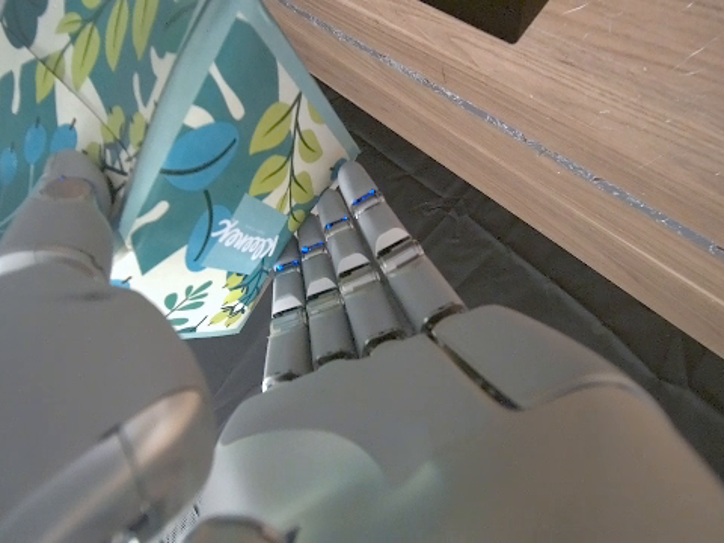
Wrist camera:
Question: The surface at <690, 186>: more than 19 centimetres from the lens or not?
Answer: Yes.

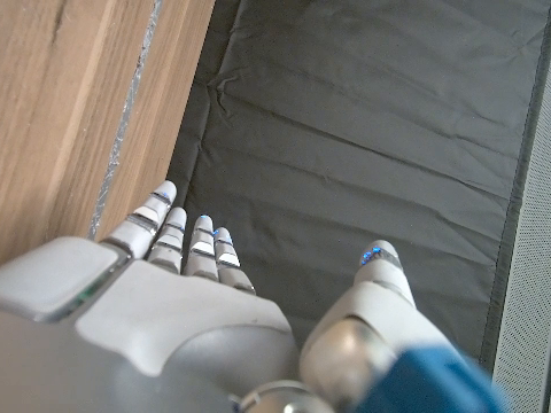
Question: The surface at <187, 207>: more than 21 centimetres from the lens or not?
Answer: Yes.

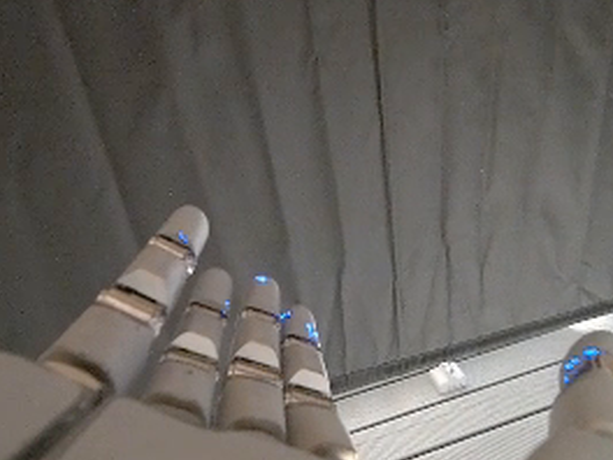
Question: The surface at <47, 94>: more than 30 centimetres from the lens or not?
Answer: Yes.

